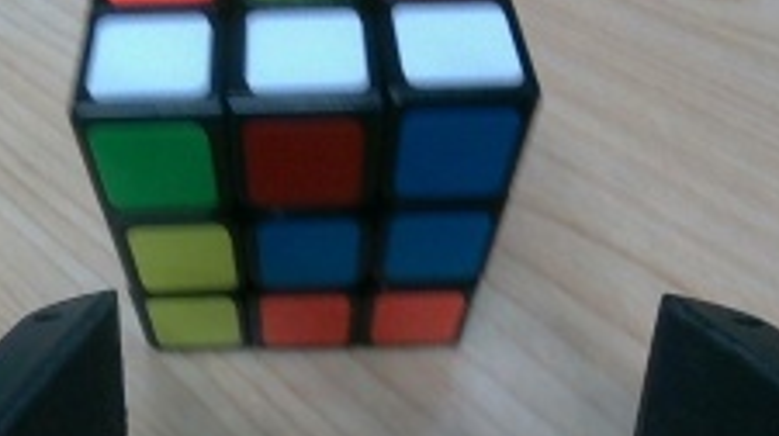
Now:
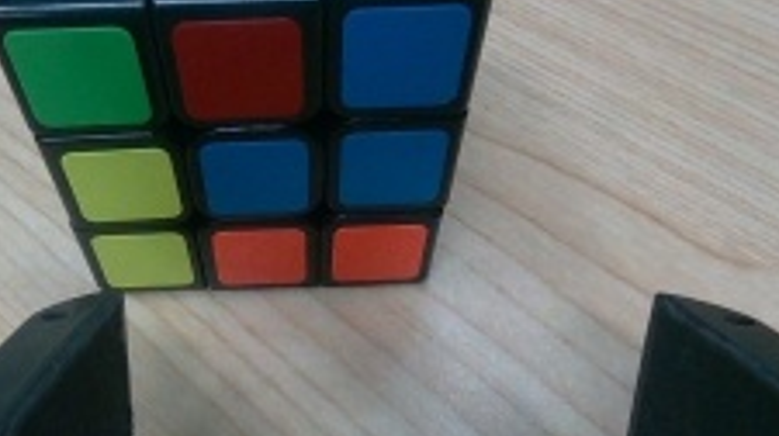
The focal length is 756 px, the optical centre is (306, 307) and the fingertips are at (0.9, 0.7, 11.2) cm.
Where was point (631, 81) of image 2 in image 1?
[653, 148]
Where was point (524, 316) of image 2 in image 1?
[552, 378]
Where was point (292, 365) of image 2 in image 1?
[331, 421]
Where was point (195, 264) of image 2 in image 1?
[243, 327]
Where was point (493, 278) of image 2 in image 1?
[522, 341]
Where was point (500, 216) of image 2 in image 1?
[528, 280]
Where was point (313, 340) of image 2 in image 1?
[352, 399]
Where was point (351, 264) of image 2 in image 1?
[390, 328]
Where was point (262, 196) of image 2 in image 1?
[312, 269]
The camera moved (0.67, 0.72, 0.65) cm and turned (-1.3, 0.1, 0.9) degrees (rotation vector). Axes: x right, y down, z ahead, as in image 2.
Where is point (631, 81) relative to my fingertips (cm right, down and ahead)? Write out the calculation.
Same point in image 1: (653, 148)
Lens distortion: small
Without the rotation = (653, 148) rotated by (1.3, -0.1, -0.9) degrees = (650, 125)
Disparity in y = 125 - 81 = 44 px
Pixels from centre = 125 - 307 = -182 px
Depth = (focal length * move down - pixels from centre * move ahead) / disparity = (756 * 0.72 - (-182) * 0.65) / 44 = (544.32 - (-118.3)) / 44 = 662.62 / 44 = 15.1 cm
Right of the camera = (x - centre x) * depth / focal length = (631 - 306) * 15.1 / 756 = 6.5 cm
Down from the camera = (y - centre y) * depth / focal length = (81 - 307) * 15.1 / 756 = -4.5 cm
Offset = (right, down, depth) - fingertips = (6.5, -4.5, 15.1) - (0.9, 0.7, 11.2) = (5.6, -5.2, 3.9) cm
Between the fingers? no
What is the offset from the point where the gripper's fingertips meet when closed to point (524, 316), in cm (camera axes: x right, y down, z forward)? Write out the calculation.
Same point in image 1: (552, 378)
Lens distortion: small
Without the rotation = (552, 378) rotated by (1.3, -0.1, -0.9) degrees = (551, 357)
Disparity in y = 357 - 316 = 41 px
Pixels from centre = 357 - 307 = 50 px
Depth = (focal length * move down - pixels from centre * move ahead) / disparity = (756 * 0.72 - 50 * 0.65) / 41 = (544.32 - 32.5) / 41 = 511.82 / 41 = 12.5 cm
Right of the camera = (x - centre x) * depth / focal length = (524 - 306) * 12.5 / 756 = 3.6 cm
Down from the camera = (y - centre y) * depth / focal length = (316 - 307) * 12.5 / 756 = 0.1 cm
Offset = (right, down, depth) - fingertips = (3.6, 0.1, 12.5) - (0.9, 0.7, 11.2) = (2.7, -0.6, 1.3) cm
Between the fingers? maybe
